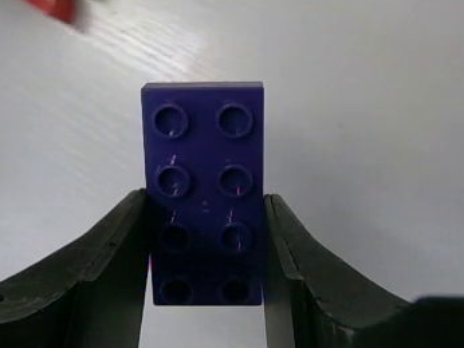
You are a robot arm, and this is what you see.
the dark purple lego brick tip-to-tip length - 6.0 cm.
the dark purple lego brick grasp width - 2.9 cm.
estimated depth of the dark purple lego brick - 13.4 cm.
